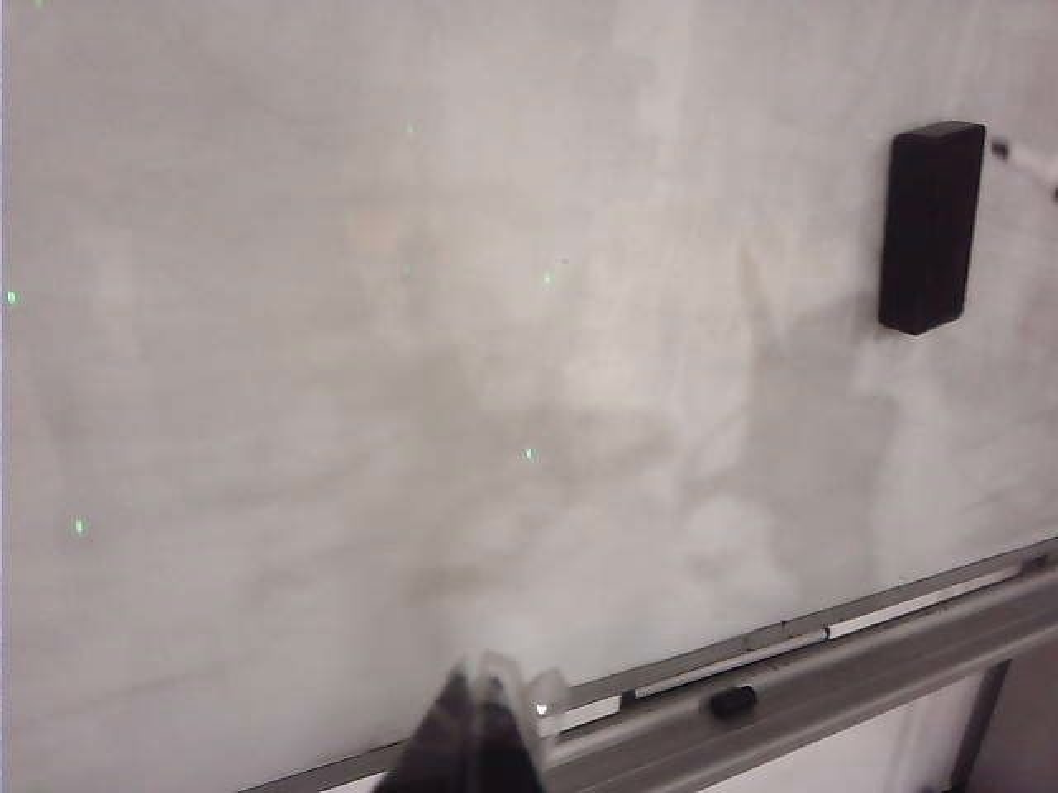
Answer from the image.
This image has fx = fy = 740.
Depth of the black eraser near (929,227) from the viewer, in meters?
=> 0.450 m
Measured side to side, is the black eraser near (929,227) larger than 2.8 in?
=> No
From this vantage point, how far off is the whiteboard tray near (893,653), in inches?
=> 24.4 in
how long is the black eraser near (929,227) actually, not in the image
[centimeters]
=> 12.8 cm
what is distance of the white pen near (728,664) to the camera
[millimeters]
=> 566 mm
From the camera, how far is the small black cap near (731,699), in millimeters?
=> 546 mm
